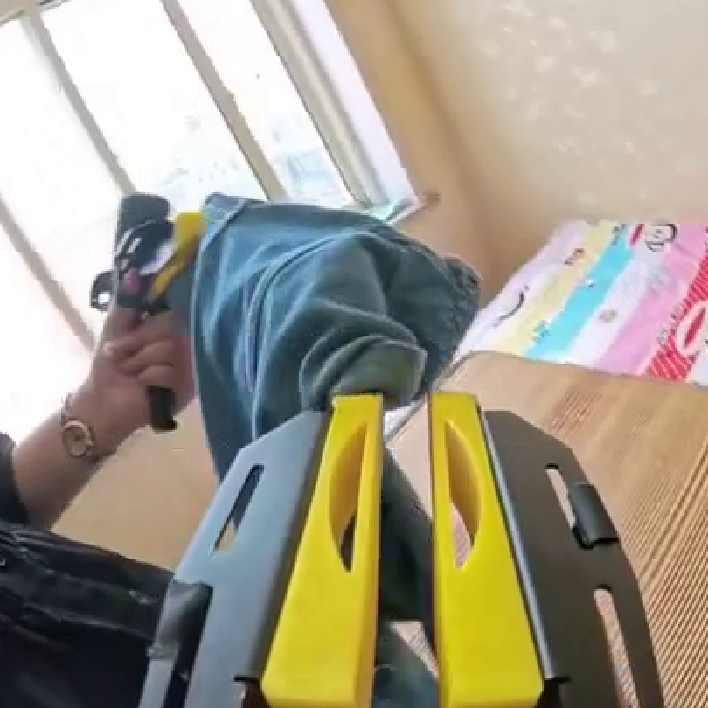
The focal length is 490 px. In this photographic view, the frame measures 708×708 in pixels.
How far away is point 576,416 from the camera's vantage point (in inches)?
37.58

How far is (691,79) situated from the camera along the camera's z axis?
113.6 cm

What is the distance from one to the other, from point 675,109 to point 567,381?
99.9 cm

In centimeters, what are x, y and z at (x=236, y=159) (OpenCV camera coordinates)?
(-45.3, -74.3, 179.2)

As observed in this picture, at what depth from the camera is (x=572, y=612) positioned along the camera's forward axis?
2.44 inches

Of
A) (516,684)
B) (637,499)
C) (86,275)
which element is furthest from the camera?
(86,275)

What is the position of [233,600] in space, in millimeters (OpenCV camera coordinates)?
(-19, 38, 69)

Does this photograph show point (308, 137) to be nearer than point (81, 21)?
No

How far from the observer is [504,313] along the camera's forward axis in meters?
1.45

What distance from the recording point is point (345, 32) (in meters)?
1.72

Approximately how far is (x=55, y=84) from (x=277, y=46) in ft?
2.94

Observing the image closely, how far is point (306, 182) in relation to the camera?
1.98 meters

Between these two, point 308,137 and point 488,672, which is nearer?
point 488,672

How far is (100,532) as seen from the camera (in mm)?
1389

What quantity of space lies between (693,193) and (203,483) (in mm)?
1879

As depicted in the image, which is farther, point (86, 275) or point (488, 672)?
point (86, 275)

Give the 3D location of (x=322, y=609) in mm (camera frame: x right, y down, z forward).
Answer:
(-5, 38, 67)

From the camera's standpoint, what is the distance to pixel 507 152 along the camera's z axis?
1832 mm

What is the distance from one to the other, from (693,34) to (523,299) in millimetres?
995

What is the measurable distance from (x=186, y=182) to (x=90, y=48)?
0.64 m

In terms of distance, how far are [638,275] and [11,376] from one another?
6.610ft

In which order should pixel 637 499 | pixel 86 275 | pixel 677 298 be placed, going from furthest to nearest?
pixel 86 275, pixel 677 298, pixel 637 499

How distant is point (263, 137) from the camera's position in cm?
185.9
